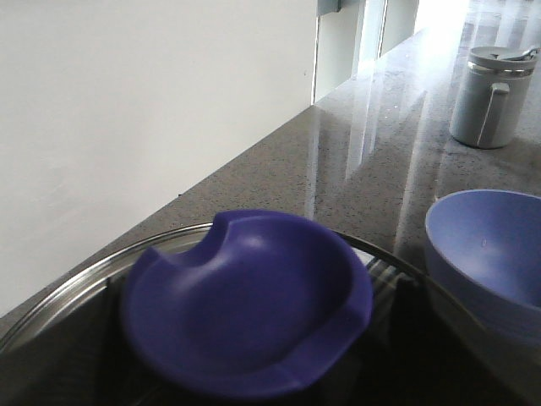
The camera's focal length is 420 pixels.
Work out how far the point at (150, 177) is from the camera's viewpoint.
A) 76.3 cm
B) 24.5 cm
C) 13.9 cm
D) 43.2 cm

D) 43.2 cm

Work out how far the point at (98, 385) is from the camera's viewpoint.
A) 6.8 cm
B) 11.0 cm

A) 6.8 cm

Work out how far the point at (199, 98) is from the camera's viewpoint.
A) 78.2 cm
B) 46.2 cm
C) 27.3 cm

B) 46.2 cm

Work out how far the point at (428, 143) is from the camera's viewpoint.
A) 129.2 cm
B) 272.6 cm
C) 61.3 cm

C) 61.3 cm

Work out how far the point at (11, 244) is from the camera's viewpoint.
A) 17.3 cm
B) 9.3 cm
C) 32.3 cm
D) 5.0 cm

C) 32.3 cm

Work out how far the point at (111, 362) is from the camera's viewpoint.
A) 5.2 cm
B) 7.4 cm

B) 7.4 cm

